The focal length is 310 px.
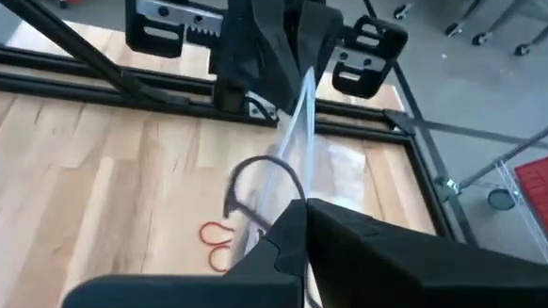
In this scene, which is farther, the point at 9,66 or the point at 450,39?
the point at 450,39

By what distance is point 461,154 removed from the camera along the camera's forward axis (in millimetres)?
1876

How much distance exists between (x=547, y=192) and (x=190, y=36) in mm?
1425

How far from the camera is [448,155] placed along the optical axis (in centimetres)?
182.6

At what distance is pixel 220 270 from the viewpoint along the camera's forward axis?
384mm

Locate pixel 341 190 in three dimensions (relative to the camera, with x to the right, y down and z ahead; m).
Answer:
(0.112, 0.062, 0.509)

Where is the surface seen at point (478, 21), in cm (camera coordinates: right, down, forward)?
(202.0, -130.9, 298.2)

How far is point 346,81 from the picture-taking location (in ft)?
0.799

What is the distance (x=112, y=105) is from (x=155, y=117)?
0.220 ft

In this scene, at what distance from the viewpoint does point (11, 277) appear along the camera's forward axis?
319 millimetres

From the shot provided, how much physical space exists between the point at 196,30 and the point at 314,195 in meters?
0.341

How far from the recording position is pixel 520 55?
3074mm

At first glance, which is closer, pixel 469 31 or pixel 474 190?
pixel 474 190

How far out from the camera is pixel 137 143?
0.453 metres

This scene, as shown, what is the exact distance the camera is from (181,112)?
0.503 meters

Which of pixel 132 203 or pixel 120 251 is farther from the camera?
pixel 132 203

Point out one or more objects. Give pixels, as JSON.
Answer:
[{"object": "black bands", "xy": [256, 176]}]

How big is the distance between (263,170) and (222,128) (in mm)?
102
